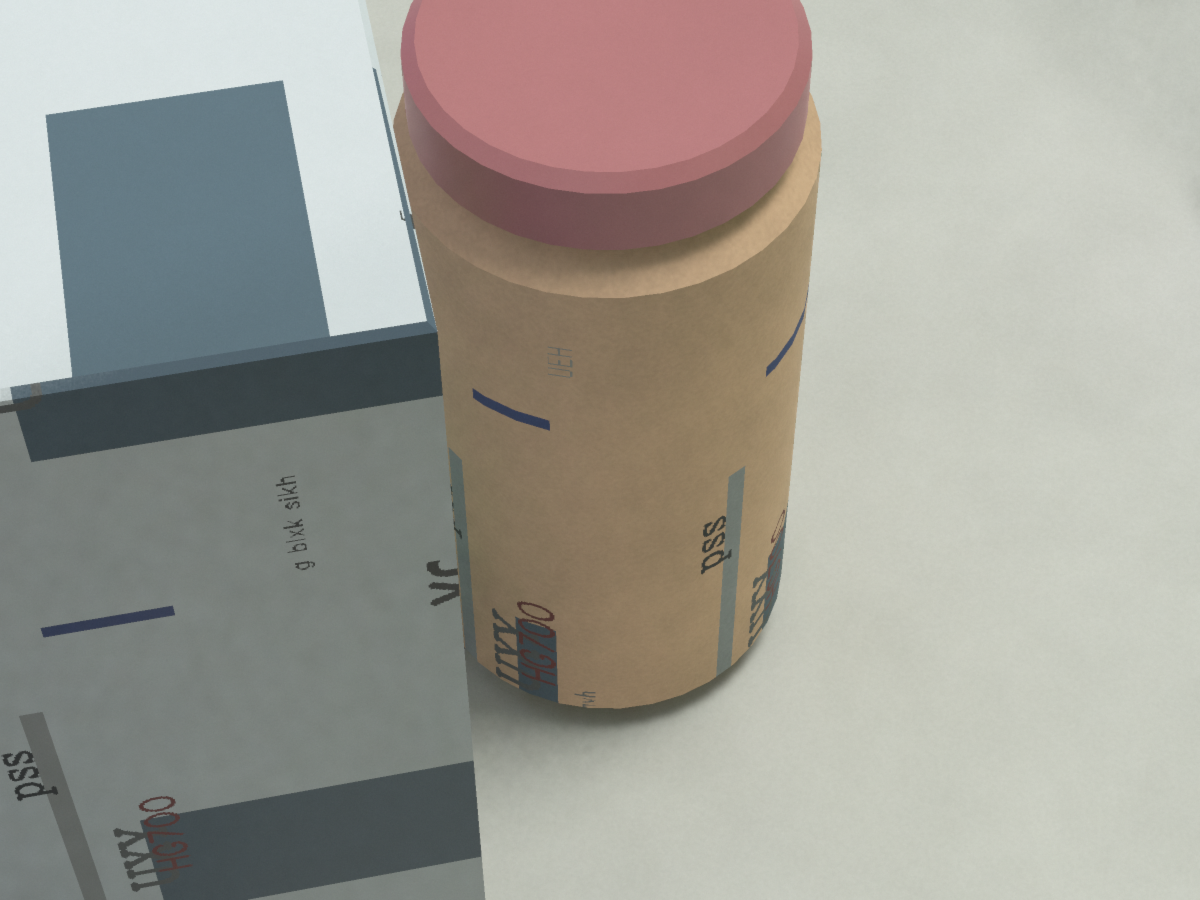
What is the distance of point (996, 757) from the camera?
429 millimetres

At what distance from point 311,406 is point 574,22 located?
0.426 ft

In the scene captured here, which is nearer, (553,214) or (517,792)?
(553,214)

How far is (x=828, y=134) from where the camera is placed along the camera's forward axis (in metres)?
0.518

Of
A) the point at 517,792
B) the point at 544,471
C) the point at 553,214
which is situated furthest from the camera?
the point at 517,792

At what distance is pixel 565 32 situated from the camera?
346 millimetres

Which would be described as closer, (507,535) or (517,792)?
(507,535)

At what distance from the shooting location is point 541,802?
0.424 metres

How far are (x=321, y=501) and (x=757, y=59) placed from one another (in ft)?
0.409

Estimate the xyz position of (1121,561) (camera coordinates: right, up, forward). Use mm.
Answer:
(93, -20, 453)

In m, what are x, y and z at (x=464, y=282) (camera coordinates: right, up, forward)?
(-0.019, 0.023, 0.352)

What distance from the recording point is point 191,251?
0.232 meters

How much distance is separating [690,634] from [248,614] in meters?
0.169

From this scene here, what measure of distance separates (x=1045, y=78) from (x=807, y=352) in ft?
0.298

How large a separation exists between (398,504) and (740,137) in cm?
10.7

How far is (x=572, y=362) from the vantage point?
35.5 cm

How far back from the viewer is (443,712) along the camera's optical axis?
278 millimetres

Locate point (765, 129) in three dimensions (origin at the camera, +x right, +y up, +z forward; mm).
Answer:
(22, 43, 336)

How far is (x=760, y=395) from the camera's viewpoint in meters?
0.377

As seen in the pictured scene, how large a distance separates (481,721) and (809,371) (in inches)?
3.84

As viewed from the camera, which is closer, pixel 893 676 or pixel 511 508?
pixel 511 508

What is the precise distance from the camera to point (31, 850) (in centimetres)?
28.3

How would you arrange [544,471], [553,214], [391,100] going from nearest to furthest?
1. [553,214]
2. [544,471]
3. [391,100]
